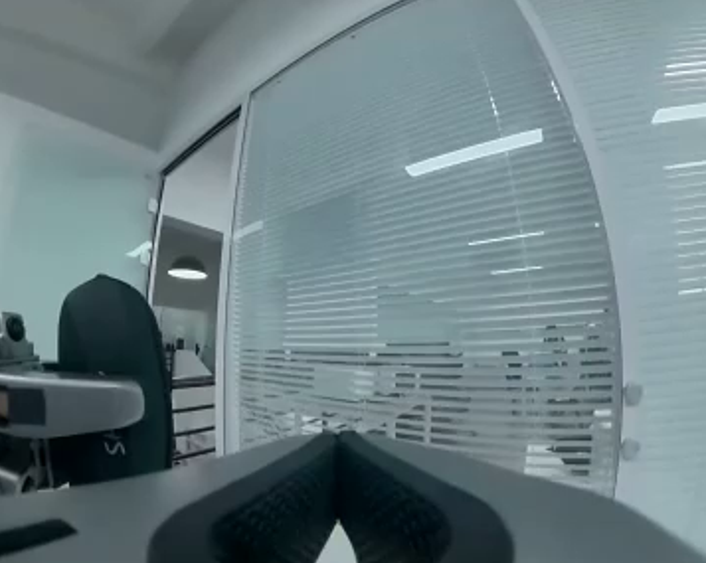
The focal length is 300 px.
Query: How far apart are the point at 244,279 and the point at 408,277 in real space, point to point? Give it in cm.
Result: 57.1 cm.
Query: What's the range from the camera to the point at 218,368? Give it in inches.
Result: 36.7 in.
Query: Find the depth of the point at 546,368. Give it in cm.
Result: 48.5 cm.
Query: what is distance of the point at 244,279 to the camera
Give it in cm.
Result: 95.5 cm.
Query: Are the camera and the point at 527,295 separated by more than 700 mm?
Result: No.
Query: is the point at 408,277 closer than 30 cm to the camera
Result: No.
